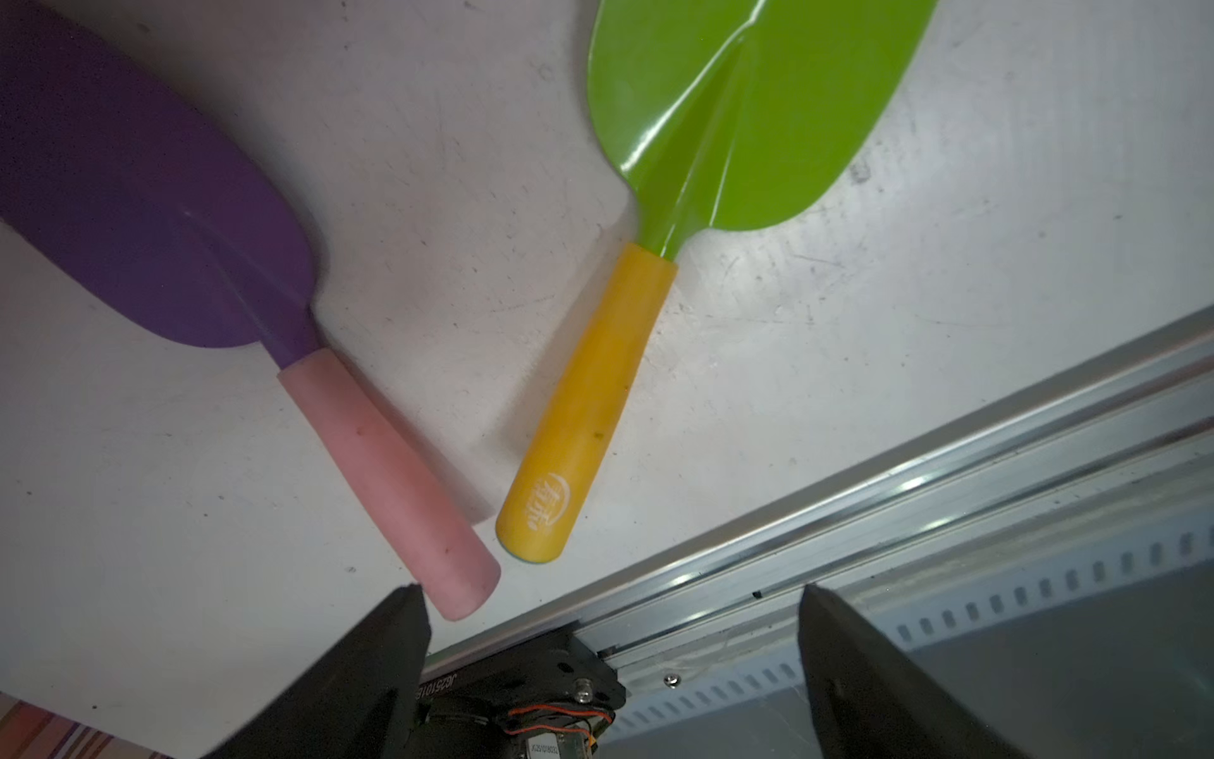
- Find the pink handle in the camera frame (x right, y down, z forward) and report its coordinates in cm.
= (-6.5, 4.7, 14.7)
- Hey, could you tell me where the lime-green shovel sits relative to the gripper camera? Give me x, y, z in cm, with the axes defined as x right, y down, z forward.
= (3.2, -6.5, 10.5)
